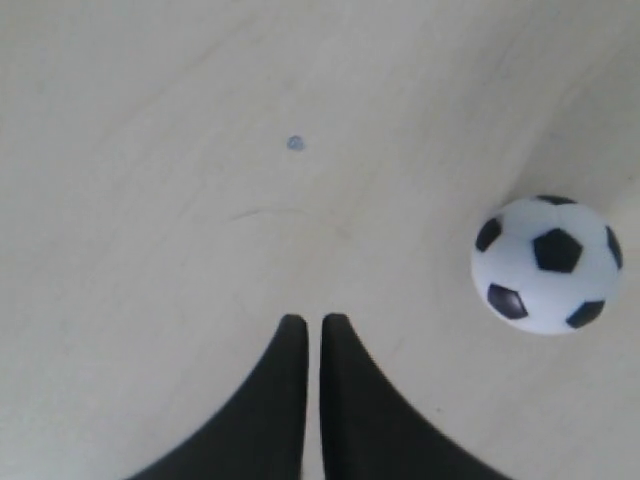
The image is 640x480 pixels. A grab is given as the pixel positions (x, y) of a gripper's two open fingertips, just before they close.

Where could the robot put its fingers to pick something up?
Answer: [[448, 314], [604, 168]]

